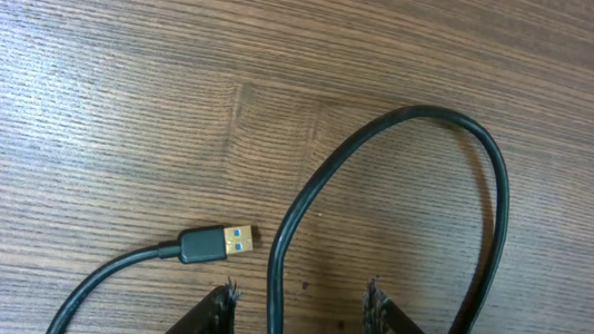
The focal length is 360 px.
Q: How far does the camera sit from the spot at (385,159)? Tell me briefly.
A: The spot at (385,159) sits 17.7 cm from the camera.
Q: What is the distance between the camera and the spot at (259,292)? Tell me briefly.
A: The depth at the spot at (259,292) is 16.9 cm.
Q: How far off is the spot at (105,113) from whoever took this picture? Answer in a sentence.
A: The camera sees the spot at (105,113) at a depth of 15.5 cm.
Q: How far away does the spot at (221,6) sit from the point where this was shot? Answer in a sentence.
A: As far as I can tell, the spot at (221,6) is 16.1 cm from the camera.
Q: What depth does the camera see the spot at (325,9) at? Answer in a sentence.
A: Measured from the camera, the spot at (325,9) is 16.9 cm away.
Q: what is distance of the spot at (160,241) to the camera
Answer in a sentence.
A: In camera coordinates, the spot at (160,241) has a depth of 16.1 cm.
Q: How far back from the lens is the spot at (269,131)? Answer in a sentence.
A: Looking through the camera, the spot at (269,131) is about 16.7 cm away.
